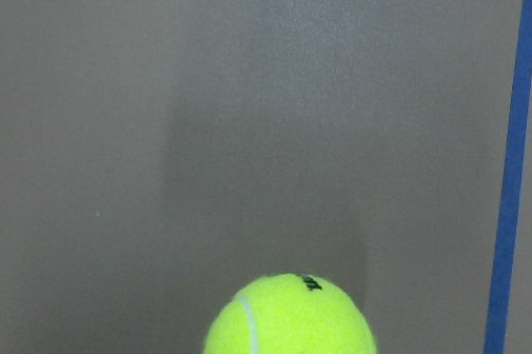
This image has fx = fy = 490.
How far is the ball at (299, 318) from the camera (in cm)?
19.4
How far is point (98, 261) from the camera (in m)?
0.233
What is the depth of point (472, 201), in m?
0.252
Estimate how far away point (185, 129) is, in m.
0.246
